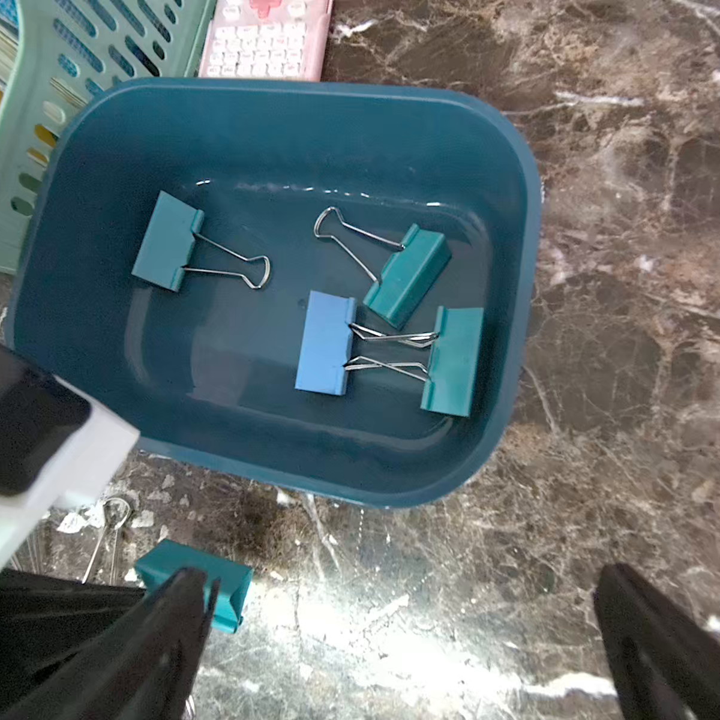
> If the robot picked up the blue clip at (324, 342), would it need to carry it left or right to reach the lone clip at (168, 240)?
left
> To put the box at (524, 219) at the end clip at (453, 362), which way in the frame must it move? Answer with up or down.
down
> For the blue clip at (324, 342), the stationary target, which direction must the end clip at (453, 362) be moved horizontally in the image?
left
> Give the horizontal direction the box at (524, 219) has to move in to be centred in the image.
left
